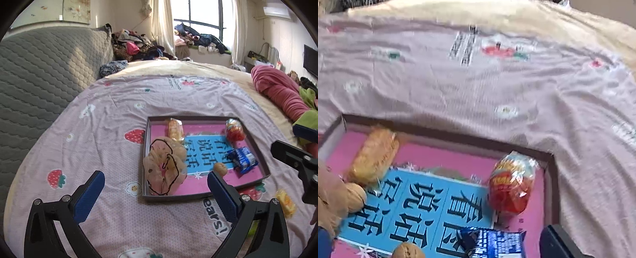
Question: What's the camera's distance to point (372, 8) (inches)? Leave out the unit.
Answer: 37.9

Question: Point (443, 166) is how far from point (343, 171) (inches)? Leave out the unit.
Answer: 5.1

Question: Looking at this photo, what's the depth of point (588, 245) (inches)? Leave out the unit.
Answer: 11.0

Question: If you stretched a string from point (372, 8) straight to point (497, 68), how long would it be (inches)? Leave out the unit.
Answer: 27.2

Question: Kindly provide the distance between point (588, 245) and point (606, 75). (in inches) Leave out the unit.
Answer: 19.4

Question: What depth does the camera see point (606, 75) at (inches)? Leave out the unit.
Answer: 25.2

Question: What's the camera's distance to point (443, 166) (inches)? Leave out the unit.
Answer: 13.8

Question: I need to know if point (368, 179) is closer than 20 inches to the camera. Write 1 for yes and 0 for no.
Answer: 1

